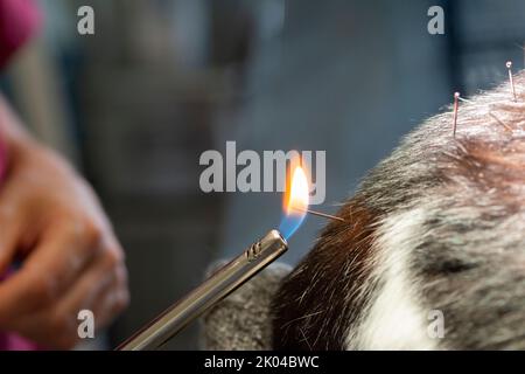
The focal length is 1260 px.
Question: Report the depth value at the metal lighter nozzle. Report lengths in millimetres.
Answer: 471 mm

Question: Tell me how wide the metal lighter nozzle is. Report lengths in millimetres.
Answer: 9 mm

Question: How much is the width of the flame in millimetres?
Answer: 10 mm

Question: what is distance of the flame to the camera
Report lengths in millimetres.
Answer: 490 mm

